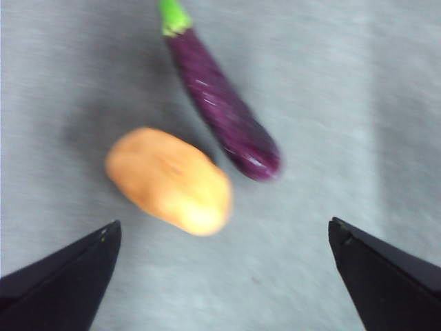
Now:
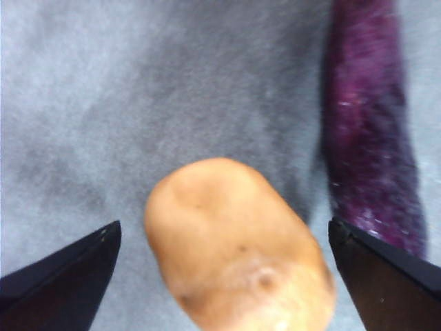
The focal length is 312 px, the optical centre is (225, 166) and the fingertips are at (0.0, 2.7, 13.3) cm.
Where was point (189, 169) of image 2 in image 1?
[124, 137]
